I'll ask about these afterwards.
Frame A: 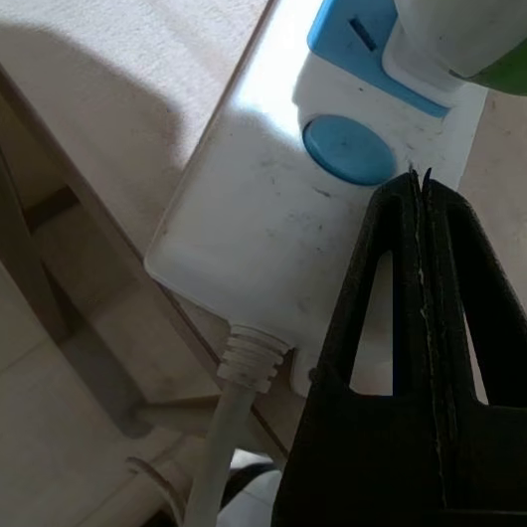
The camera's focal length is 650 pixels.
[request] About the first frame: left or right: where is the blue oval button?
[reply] Right
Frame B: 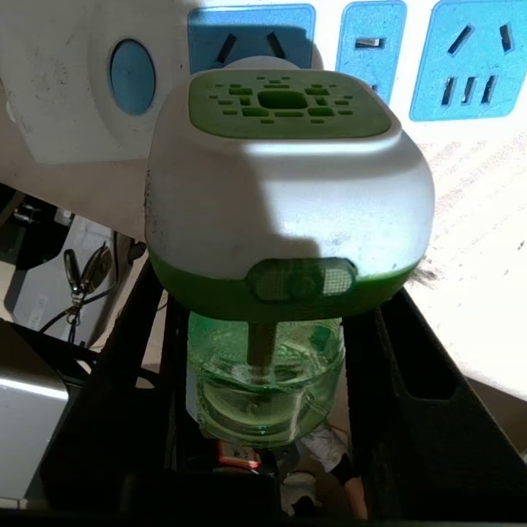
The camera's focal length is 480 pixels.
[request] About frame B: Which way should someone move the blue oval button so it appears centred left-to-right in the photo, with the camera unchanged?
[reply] Right
